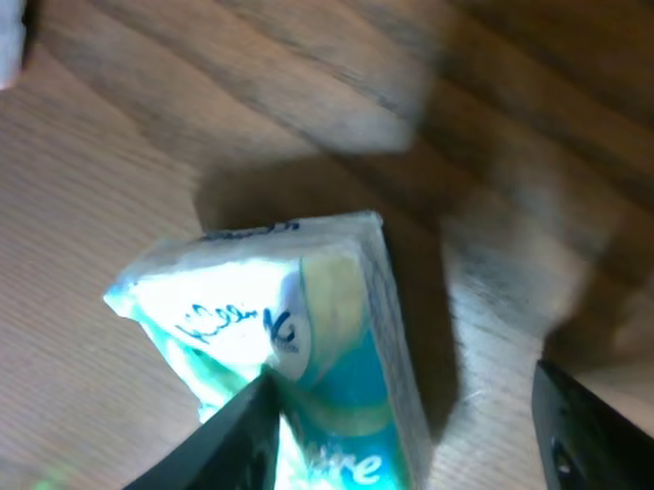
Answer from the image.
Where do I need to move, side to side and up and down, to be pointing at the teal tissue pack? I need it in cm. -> Shift 2.3 cm to the left and 2.8 cm up.
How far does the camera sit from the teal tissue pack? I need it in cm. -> I'd estimate 8.1 cm.
